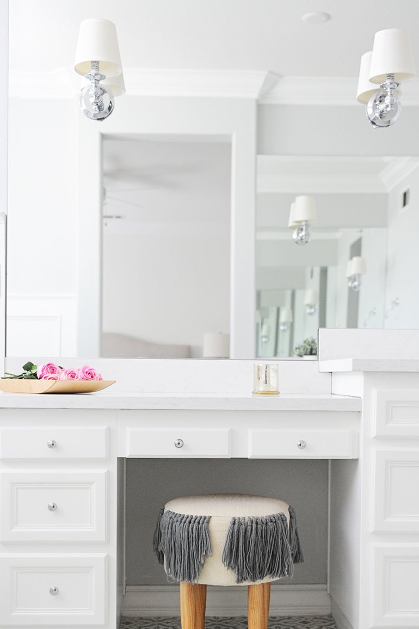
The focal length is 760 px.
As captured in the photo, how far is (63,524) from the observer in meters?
2.24

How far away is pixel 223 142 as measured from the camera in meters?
2.77

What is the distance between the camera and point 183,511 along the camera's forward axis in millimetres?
2218

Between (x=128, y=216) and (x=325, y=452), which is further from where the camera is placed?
(x=128, y=216)

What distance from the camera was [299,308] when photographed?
2718 millimetres

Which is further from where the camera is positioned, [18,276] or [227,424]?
[18,276]

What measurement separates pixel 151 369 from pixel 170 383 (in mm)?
84

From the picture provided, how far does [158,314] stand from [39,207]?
56 centimetres

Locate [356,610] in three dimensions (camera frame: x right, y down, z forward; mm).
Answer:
(450, 907, 2260)

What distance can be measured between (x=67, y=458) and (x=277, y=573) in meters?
0.71

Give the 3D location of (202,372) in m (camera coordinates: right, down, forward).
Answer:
(-0.02, 0.21, 2.72)

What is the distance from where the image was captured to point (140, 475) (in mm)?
2773

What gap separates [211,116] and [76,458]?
4.31ft

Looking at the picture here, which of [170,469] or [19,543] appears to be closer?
[19,543]

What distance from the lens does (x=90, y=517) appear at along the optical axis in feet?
7.37

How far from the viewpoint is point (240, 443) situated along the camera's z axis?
7.55 ft

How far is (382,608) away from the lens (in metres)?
2.21

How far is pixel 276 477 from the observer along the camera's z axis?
2.78 m

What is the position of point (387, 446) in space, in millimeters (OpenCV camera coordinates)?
(537, 400, 2264)

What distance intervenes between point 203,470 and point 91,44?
1.55 meters

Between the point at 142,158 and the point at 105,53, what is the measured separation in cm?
37
